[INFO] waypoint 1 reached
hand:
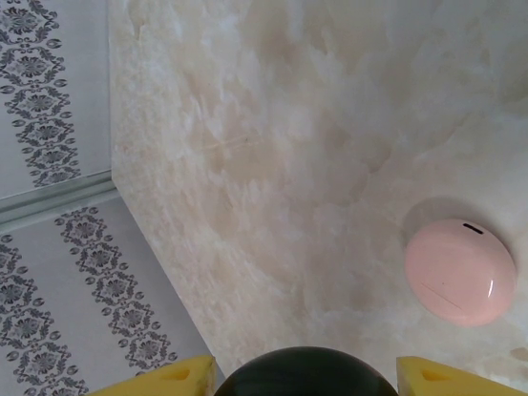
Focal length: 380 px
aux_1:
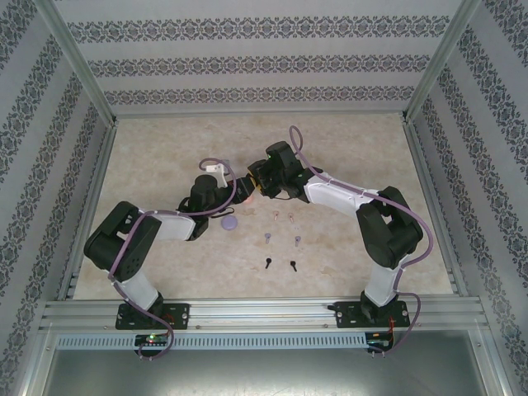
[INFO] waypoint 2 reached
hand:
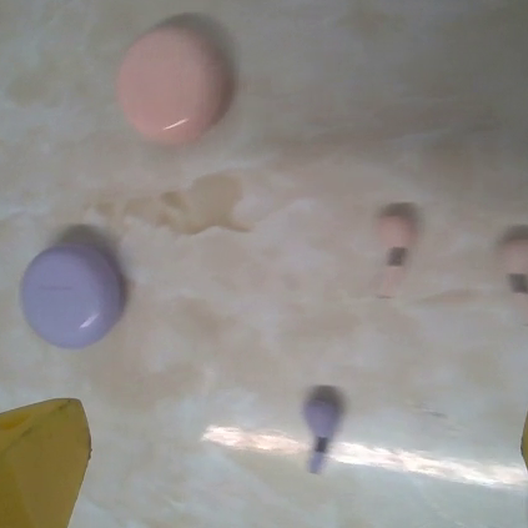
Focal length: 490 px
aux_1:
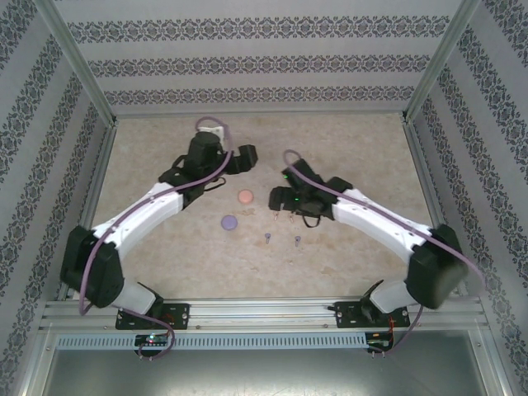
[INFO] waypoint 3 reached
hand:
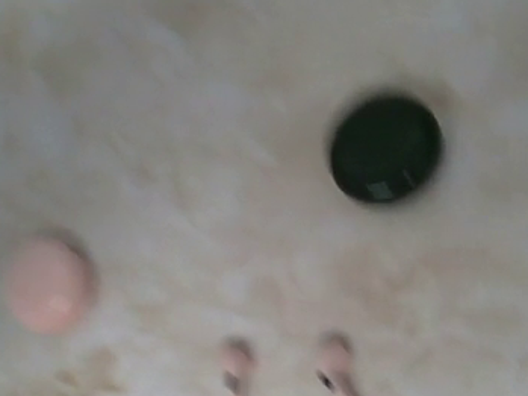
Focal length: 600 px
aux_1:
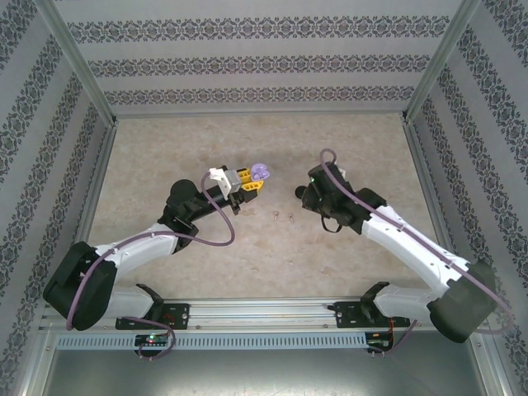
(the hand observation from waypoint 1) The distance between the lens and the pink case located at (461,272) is 156 millimeters.
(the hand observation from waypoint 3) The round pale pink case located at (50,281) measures 49 millimeters across.
